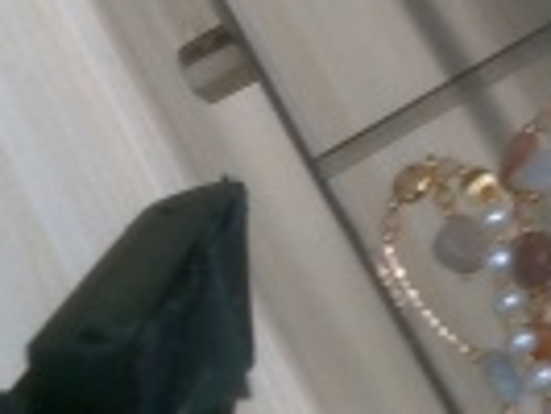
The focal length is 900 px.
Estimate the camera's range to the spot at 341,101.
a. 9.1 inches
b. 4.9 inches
a

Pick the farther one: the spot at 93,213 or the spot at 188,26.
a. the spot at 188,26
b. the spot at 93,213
b

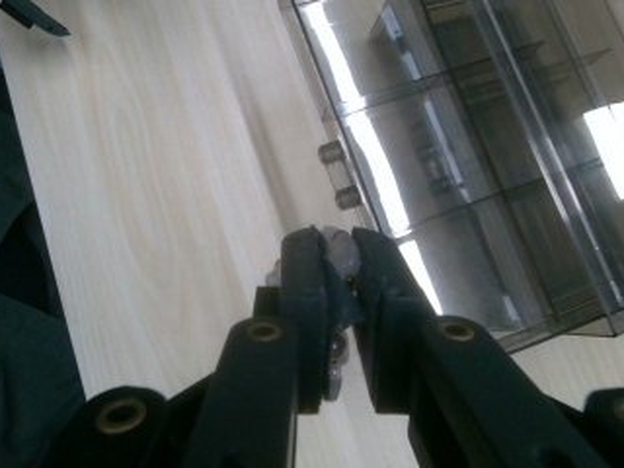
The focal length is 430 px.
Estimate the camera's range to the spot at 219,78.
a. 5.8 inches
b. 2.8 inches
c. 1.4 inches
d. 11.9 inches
d

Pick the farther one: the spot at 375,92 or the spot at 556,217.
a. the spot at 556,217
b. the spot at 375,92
b

